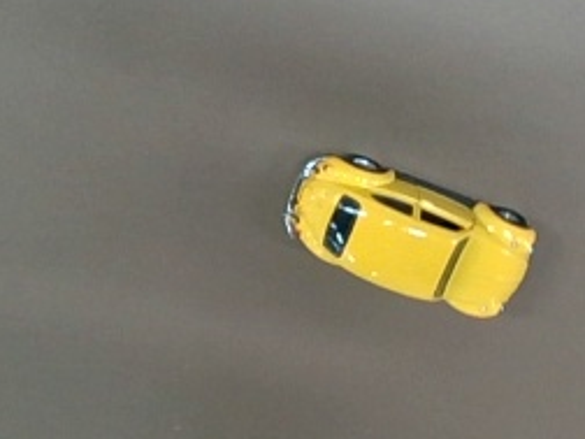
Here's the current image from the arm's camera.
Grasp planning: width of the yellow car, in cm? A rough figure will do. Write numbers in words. five centimetres
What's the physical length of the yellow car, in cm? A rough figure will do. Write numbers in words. eleven centimetres
